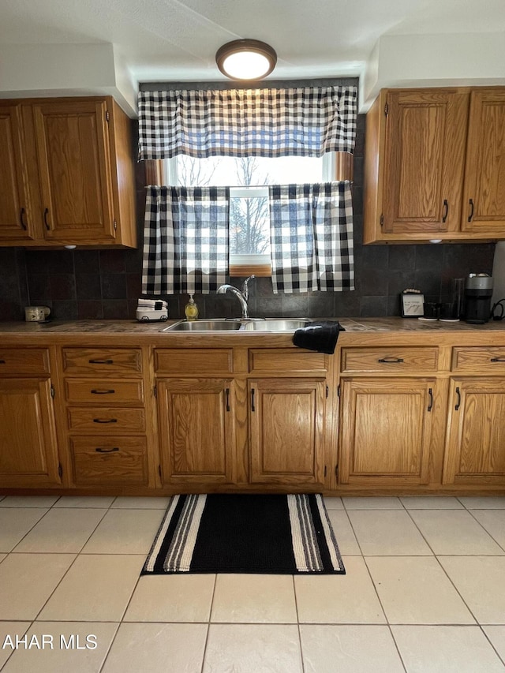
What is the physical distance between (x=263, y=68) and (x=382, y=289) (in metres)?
1.46

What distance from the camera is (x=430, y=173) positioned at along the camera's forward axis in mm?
2010

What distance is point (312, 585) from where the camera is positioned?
1471mm

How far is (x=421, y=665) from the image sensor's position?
1.17 metres

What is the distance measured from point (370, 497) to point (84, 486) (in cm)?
158

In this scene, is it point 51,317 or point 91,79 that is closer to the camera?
point 91,79

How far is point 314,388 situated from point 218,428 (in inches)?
21.6

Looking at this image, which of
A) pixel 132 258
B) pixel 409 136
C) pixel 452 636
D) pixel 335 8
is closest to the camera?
pixel 452 636

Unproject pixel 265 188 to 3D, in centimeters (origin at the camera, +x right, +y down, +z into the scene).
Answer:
(9, -97, 242)

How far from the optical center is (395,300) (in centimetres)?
245

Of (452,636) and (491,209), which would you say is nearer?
(452,636)

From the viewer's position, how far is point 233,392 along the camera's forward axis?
76.4 inches

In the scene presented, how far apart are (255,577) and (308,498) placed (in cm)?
58

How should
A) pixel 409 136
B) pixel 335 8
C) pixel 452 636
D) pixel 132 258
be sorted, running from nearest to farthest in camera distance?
pixel 452 636 < pixel 335 8 < pixel 409 136 < pixel 132 258

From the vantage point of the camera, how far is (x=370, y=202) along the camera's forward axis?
218cm

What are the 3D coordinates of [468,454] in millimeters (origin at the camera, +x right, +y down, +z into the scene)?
(1144, 623, 1959)

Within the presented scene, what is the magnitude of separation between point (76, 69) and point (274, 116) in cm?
111

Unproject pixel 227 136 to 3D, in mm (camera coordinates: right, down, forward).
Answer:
(-152, -1224, 2266)

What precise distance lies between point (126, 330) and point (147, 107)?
1374mm

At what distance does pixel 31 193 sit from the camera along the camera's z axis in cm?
207

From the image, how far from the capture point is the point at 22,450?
2014 mm

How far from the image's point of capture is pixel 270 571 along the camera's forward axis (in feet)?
5.04

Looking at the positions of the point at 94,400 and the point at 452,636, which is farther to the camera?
the point at 94,400
